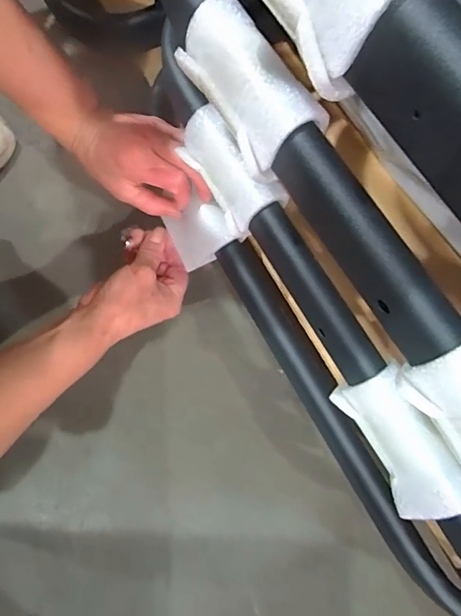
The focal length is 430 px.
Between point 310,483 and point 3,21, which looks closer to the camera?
point 3,21

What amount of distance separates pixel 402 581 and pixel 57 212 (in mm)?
545

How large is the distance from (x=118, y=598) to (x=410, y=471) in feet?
1.092

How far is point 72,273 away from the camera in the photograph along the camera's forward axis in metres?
0.496

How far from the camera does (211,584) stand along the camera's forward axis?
438 millimetres

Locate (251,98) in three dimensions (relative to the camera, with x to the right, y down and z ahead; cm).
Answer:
(0.9, -9.7, 19.5)

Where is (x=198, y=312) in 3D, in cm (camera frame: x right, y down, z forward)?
(-3.8, 0.5, 49.9)

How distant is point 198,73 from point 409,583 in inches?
19.45

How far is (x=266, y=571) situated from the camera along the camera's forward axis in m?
0.446

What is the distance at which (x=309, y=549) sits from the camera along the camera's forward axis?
0.453 meters

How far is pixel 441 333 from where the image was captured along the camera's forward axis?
7.21 inches

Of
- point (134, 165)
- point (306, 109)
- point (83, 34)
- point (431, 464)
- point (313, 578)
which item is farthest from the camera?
point (313, 578)

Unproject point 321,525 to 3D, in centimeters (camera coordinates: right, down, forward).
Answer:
(9.2, 22.1, 45.8)

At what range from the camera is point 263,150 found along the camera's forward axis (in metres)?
0.205

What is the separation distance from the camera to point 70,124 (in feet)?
1.054

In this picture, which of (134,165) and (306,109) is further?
(134,165)

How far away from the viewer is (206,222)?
34.9cm

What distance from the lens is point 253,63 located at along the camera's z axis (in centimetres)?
19.5

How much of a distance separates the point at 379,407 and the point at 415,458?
0.103 ft

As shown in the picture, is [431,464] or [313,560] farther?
[313,560]

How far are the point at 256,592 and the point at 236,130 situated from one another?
17.02 inches

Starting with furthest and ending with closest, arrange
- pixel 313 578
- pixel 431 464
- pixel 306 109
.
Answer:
pixel 313 578 > pixel 431 464 > pixel 306 109

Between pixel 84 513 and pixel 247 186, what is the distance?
0.378 m
